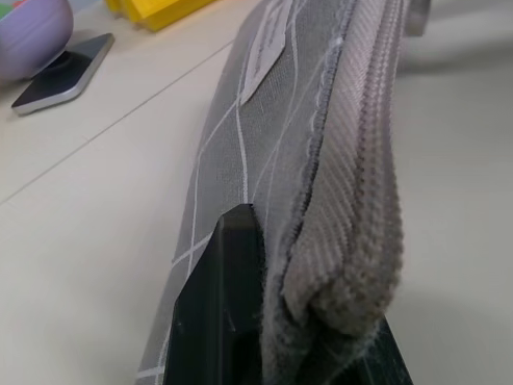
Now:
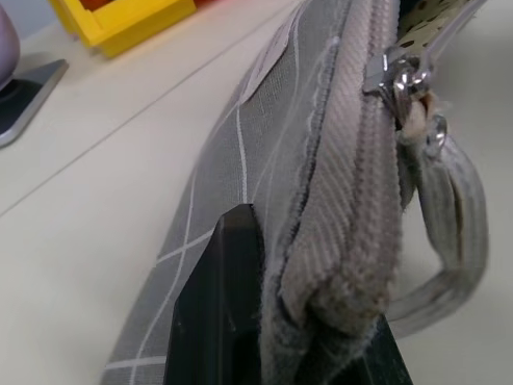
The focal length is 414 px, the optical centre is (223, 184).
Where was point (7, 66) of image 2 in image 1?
[63, 37]
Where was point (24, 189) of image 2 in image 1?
[95, 130]
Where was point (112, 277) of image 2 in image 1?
[187, 177]
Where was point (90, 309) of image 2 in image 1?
[172, 198]
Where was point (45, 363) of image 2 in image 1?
[143, 231]
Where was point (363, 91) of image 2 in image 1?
moved
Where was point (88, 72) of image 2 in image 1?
[136, 43]
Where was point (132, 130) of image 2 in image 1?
[185, 83]
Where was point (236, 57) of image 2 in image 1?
hidden
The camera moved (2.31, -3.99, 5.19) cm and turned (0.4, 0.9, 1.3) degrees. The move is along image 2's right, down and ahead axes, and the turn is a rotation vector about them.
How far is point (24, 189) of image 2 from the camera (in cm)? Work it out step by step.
In image 1: (95, 130)
Lens distortion: small
Corrected for the turn = (95, 130) rotated by (-0.4, -0.9, -1.3) degrees = (87, 136)
Shift in x = 87 − 24 = 63 px
Pixels from centre = 87 − 223 = -136 px
Depth = (focal length × move right − pixels from centre × move ahead) / shift = (414 × 2.31 − (-136) × 5.19) / 63 = (956.34 − (-705.84)) / 63 = 1662.18 / 63 = 26.4 cm
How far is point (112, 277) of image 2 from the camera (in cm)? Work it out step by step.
In image 1: (187, 177)
Lens distortion: small
Corrected for the turn = (187, 177) rotated by (-0.4, -0.9, -1.3) degrees = (180, 181)
Shift in y = 181 − 277 = -96 px
Pixels from centre = 181 − 184 = -3 px
Depth = (focal length × move down − pixels from centre × move ahead) / shift = (414 × (-3.99) − (-3) × 5.19) / (-96) = (-1651.86 − (-15.57)) / (-96) = -1636.29 / (-96) = 17.0 cm
